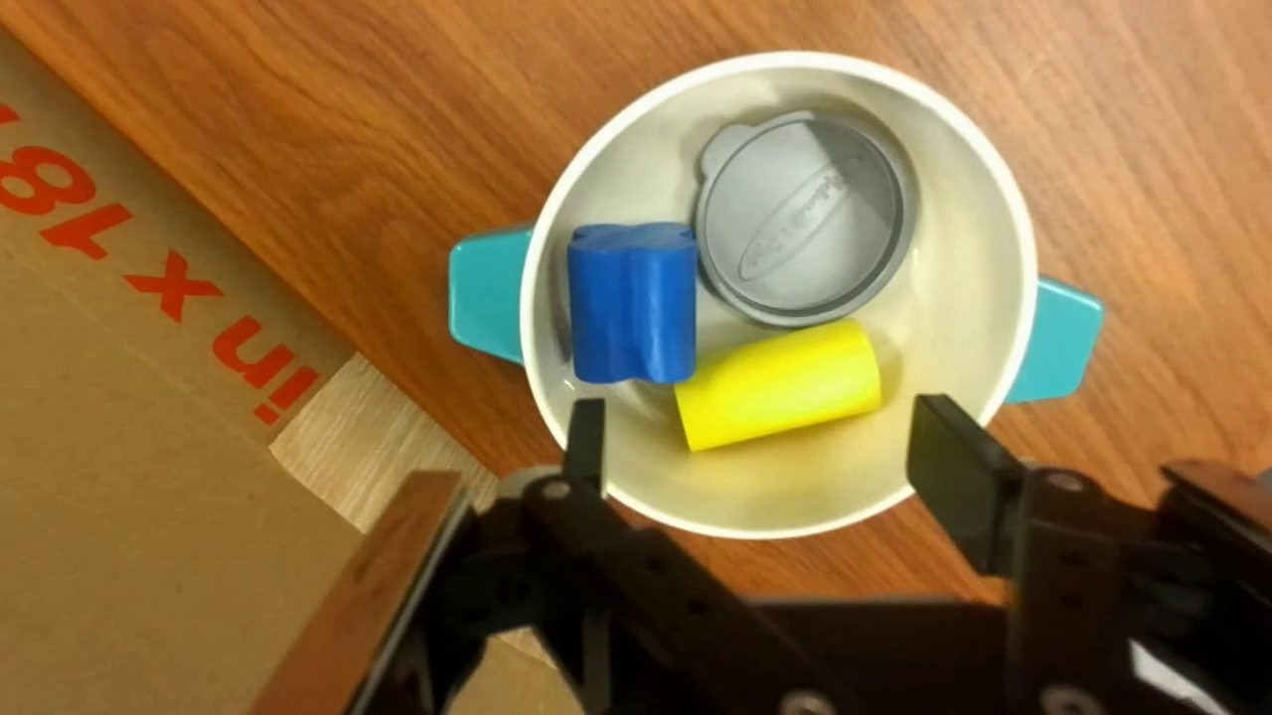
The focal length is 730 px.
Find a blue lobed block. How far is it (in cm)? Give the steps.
Location: (632, 304)
Opposite edges: (633, 224), (633, 379)
Apparent size = 379 - 224 = 155 px
Physical size ≈ 4.5 cm
Distance from the camera = focal length · physical size / apparent size = 730 · 4.5 / 155 = 21.2 cm
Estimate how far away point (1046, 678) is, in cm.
7.2
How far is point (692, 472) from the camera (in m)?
0.23
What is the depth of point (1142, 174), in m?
0.22
